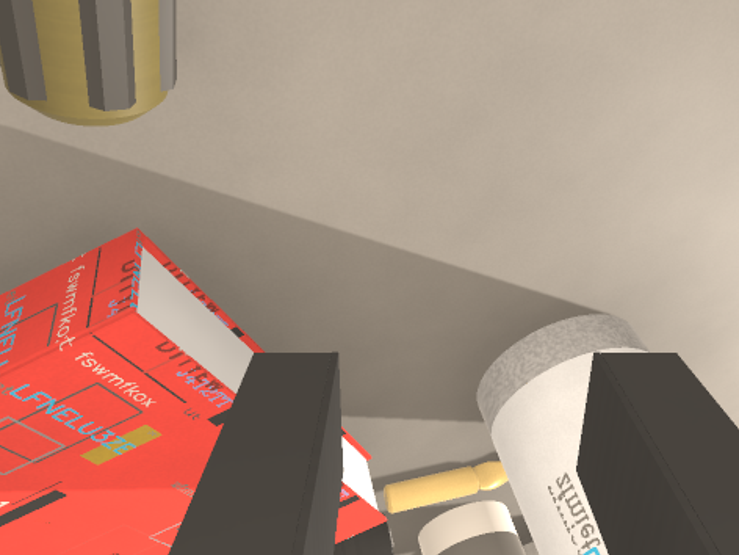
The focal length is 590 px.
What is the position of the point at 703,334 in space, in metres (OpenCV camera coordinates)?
(0.132, 0.023, 0.226)

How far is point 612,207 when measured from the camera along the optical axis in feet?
0.539

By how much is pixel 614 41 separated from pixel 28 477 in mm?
169

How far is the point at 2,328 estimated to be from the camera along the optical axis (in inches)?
5.16

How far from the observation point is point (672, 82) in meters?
0.138

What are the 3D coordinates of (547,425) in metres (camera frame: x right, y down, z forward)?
(0.055, 0.045, 0.180)

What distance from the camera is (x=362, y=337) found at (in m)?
0.179

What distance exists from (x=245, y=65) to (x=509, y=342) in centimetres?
12.7

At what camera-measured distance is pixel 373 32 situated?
115 millimetres

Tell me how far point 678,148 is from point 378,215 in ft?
0.276

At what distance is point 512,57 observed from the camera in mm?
125

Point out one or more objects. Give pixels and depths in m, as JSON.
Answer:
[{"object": "book", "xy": [72, 444], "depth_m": 0.142}]

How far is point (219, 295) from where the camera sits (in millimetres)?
155

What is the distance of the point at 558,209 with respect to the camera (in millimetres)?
160

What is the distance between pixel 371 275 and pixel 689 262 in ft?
0.362
